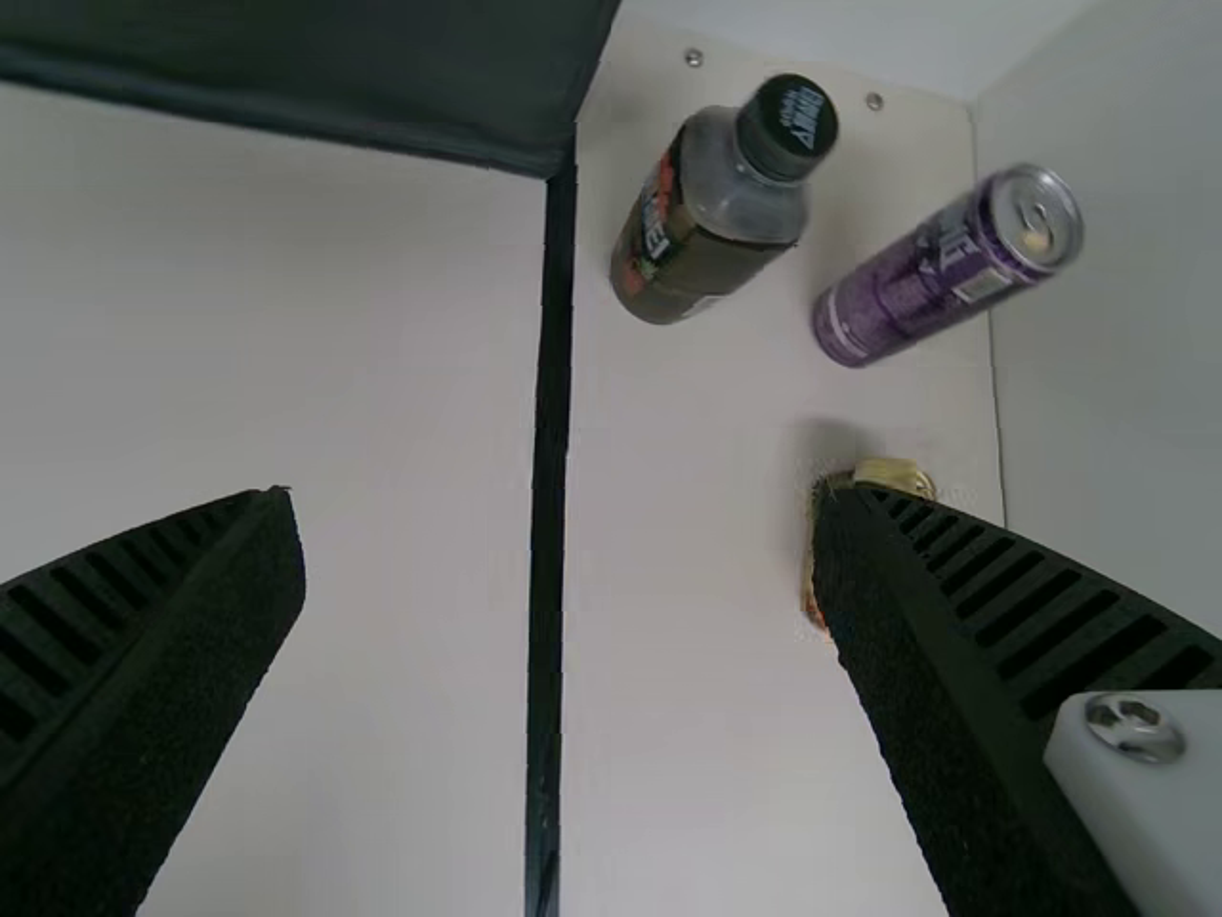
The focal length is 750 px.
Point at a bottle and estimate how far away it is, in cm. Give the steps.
Location: (718, 209)
Opposite edges: (663, 158), (792, 244)
Span in the image = √((792 − 663)² + (244 − 158)²) = 155 px
Actual span ≈ 7.4 cm
Distance = focal length × actual span ÷ span in the image = 750 × 7.4 ÷ 155 = 35.8 cm
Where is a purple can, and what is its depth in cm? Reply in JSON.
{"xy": [1012, 230], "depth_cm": 34.7}
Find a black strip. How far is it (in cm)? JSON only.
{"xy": [545, 679], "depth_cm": 39.6}
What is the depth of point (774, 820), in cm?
41.8
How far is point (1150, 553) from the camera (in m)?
0.419
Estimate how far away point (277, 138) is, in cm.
40.9
